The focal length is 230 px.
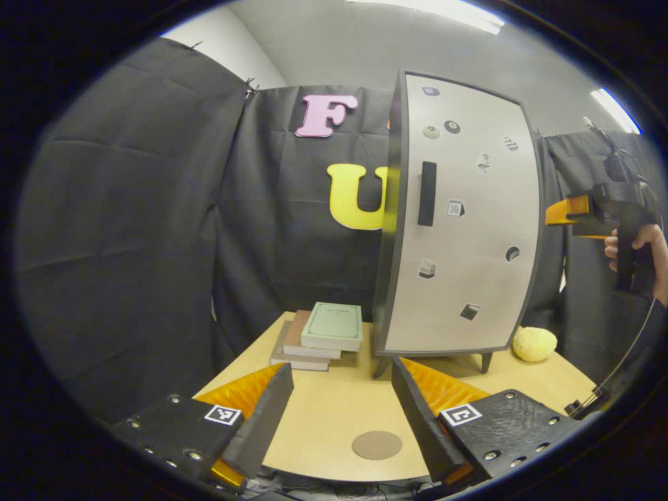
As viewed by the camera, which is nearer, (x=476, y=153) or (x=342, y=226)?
(x=476, y=153)

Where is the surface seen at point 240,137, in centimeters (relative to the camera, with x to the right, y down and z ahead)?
(-48.0, -65.0, 92.0)

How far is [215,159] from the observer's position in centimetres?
84.5

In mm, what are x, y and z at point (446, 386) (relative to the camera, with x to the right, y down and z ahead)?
(64, 89, 93)

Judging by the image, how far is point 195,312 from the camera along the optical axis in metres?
0.78

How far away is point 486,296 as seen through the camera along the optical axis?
43.8 centimetres

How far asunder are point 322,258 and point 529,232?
0.77m

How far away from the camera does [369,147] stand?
0.92 metres

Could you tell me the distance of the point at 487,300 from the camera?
1.439 ft

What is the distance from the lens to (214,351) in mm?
878

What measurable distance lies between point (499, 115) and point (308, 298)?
41.86 inches

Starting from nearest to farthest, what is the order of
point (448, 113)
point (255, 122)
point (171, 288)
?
point (448, 113) < point (171, 288) < point (255, 122)

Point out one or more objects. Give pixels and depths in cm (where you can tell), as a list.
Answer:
- bumpy pale yellow ball (534, 344)
- slim black bar handle (427, 193): 39.6 cm
- smooth pale wooden counter (330, 417): 37.1 cm
- flat round brown coaster (377, 444)
- matte grey door (463, 223): 42.1 cm

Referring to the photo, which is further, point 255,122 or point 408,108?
point 255,122

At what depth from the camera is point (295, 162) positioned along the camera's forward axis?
0.94 meters

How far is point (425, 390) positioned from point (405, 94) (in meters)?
0.63

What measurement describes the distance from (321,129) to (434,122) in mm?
693

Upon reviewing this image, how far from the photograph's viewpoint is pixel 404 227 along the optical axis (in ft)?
1.46
